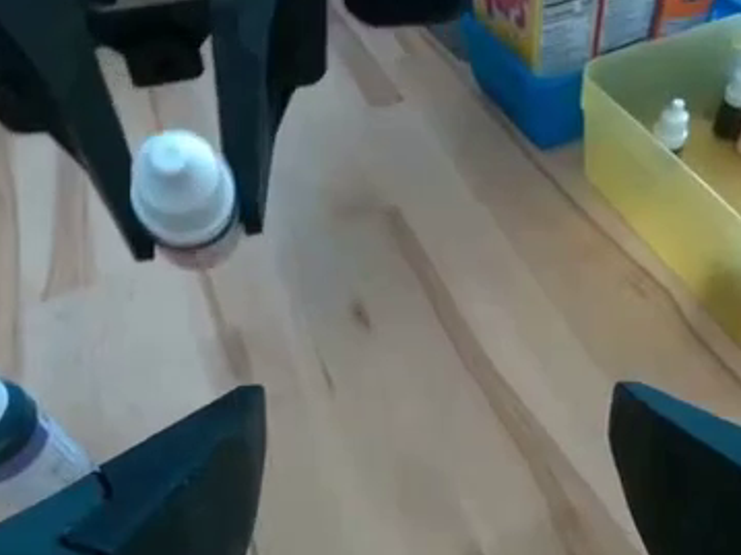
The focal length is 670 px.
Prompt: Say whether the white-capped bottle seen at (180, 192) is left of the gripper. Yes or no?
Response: yes

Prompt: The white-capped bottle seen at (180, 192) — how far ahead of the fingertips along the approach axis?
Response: 1.3 centimetres

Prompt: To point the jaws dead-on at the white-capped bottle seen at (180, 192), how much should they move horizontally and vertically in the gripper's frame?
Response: left by 4.4 centimetres and up by 3.5 centimetres

